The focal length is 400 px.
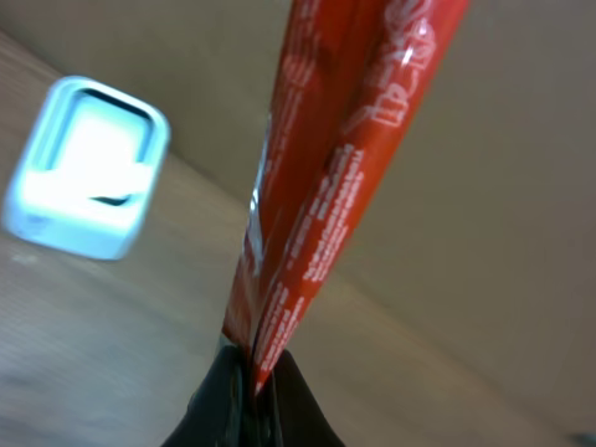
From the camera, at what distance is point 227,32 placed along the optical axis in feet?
1.065

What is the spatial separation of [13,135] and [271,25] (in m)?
0.252

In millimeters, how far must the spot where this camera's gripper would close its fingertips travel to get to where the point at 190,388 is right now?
281

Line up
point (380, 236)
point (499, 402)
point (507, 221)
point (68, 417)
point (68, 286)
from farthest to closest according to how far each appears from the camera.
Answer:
point (499, 402) > point (380, 236) > point (507, 221) > point (68, 286) > point (68, 417)

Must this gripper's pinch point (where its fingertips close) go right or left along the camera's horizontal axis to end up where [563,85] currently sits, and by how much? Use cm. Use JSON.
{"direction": "right", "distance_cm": 18.3}

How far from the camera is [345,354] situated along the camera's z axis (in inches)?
17.40

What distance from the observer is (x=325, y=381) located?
415 mm

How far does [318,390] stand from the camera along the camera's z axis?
406 mm

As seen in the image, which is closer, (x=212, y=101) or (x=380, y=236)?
(x=212, y=101)

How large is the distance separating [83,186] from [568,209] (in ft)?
1.272

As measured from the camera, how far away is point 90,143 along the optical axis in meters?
0.299

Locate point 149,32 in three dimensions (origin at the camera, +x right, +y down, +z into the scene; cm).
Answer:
(-13.3, -17.0, 34.7)

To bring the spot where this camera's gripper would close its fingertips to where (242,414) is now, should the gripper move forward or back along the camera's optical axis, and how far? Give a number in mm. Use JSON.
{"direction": "back", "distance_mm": 19}

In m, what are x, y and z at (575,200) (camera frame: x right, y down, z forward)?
(0.220, -0.018, 0.340)

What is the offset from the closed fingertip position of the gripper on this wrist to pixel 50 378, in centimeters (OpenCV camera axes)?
(-17.8, 8.2, 19.1)

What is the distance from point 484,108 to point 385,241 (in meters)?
0.181

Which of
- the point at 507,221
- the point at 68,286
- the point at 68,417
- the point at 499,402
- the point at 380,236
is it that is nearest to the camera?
the point at 68,417

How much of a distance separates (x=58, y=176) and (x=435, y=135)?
0.296 m

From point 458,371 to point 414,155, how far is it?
0.315 m

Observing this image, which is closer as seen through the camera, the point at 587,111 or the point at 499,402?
the point at 587,111

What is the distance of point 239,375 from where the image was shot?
80 millimetres

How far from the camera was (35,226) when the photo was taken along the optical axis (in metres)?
0.302

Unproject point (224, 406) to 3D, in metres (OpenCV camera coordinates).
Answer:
(-0.012, 0.030, 0.065)

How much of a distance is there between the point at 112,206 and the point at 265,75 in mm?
168

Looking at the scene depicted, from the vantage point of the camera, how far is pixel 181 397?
332 millimetres

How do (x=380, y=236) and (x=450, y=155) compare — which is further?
(x=380, y=236)

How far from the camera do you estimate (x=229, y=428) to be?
0.216ft
